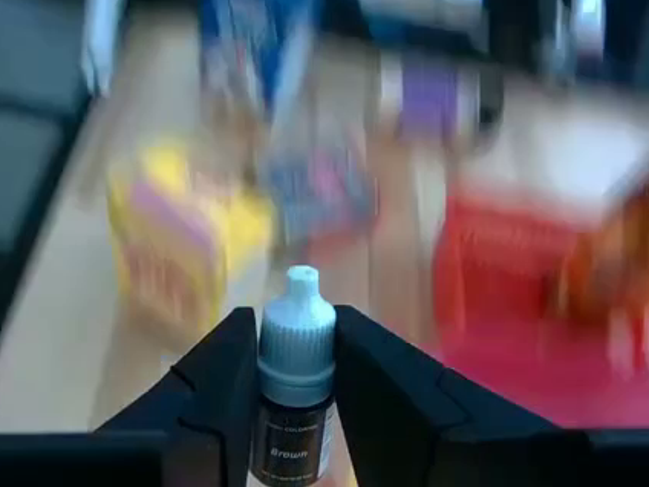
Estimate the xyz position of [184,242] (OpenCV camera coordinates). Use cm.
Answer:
(-6.0, 0.0, 20.9)

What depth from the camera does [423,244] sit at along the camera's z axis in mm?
400

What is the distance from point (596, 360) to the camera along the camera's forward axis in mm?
306

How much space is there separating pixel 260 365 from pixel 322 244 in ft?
0.888

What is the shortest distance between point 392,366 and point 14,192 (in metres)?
0.352

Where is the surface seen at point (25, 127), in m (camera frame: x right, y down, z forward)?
(-0.240, -0.093, 0.374)

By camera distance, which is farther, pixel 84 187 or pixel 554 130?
pixel 554 130

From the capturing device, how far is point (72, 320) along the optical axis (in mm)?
296

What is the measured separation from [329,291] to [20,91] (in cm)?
31.3

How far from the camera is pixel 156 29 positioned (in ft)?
1.534

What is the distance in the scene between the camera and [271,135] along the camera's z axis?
0.425 metres

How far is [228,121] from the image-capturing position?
1.386 ft

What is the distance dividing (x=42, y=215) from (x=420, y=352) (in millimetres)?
327

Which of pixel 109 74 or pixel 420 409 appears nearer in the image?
pixel 420 409

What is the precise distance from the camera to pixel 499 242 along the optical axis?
1.282 ft

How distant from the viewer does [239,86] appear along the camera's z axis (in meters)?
0.393

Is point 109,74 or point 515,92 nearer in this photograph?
point 109,74
